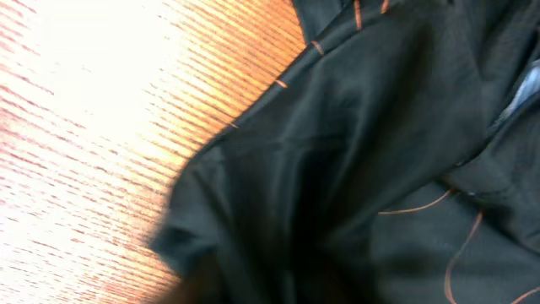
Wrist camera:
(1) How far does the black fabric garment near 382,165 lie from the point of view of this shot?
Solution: That's 108 mm.
